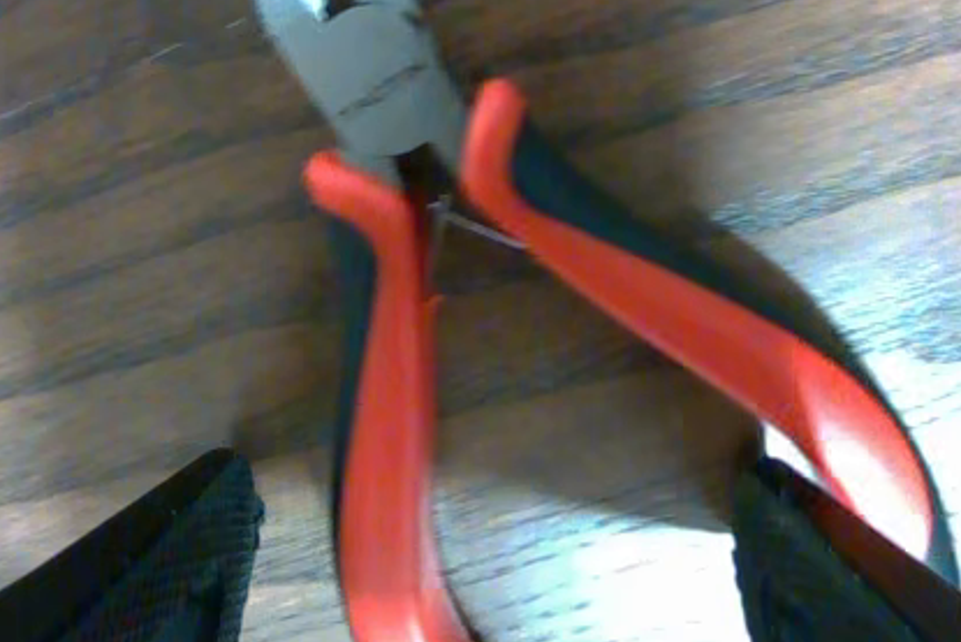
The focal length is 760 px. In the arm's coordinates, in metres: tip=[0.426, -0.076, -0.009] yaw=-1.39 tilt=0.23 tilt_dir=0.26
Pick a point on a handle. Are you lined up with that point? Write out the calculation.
Handle: pixel (401, 610)
Where the gripper would land: (497, 486)
Offset right in the picture ≈ -0.011 m
Offset up in the picture ≈ -0.009 m
Picture right, in the arm's axes = (cos(yaw), sin(yaw)) = (cos(-1.39), sin(-1.39)) = (0.180, -0.984)
Picture up, in the arm's axes = (-sin(yaw), cos(yaw)) = (0.984, 0.180)
Move = offset right × picture right + offset up × picture up = -0.011 × (0.180, -0.984) + (-0.009) × (0.984, 0.180) = (-0.011, 0.009) m
Goal = tip + move = (0.426, -0.076) + (-0.011, 0.009) = (0.415, -0.067) m
Distance to move = √((-0.011)² + 0.009²) = 0.014 m
Lined up (within 0.02 m)? 0.014 < 0.02, so yes
